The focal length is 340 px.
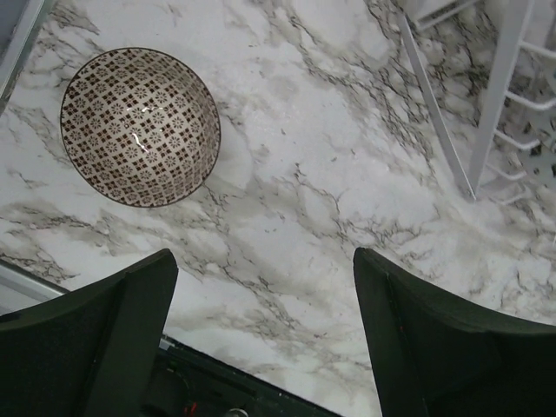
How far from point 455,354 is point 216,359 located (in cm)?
33.9

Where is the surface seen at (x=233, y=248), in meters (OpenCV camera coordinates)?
(-0.048, 0.035, 0.338)

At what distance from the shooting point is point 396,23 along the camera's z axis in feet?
1.007

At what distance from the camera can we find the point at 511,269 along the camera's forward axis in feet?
1.220

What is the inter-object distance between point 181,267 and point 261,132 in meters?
0.153

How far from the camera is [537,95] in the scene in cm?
22.5

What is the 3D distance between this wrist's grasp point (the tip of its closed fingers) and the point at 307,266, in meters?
0.206

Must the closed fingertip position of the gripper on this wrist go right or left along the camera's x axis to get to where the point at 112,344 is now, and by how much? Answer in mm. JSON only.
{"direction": "left", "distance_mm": 40}

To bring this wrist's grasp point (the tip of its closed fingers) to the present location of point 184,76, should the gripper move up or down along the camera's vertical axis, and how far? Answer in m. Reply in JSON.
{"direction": "up", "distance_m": 0.121}

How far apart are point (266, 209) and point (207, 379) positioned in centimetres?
19.6

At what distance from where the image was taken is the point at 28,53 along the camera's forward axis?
28.6cm

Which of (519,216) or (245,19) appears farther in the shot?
(519,216)

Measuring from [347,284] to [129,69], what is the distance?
0.919 ft

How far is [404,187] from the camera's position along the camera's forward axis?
1.118 ft

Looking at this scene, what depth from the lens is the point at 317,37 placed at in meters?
0.304

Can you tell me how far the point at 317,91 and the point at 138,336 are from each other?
26.6cm

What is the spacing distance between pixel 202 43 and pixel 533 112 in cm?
26.9

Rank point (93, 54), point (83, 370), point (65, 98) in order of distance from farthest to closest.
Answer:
point (93, 54) → point (65, 98) → point (83, 370)

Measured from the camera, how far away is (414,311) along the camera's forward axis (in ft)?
0.280

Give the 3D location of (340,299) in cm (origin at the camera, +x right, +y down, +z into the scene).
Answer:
(6.3, 9.1, 36.0)

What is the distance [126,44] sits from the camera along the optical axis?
29.1cm

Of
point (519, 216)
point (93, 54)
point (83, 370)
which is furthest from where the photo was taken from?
point (519, 216)

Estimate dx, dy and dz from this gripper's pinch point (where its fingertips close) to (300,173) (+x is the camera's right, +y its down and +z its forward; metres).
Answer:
(0.025, -0.057, 0.179)

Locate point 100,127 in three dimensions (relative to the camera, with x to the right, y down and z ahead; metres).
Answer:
(-0.148, -0.070, 0.276)

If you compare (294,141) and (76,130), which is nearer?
(76,130)

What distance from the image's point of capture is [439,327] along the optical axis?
7.3 cm
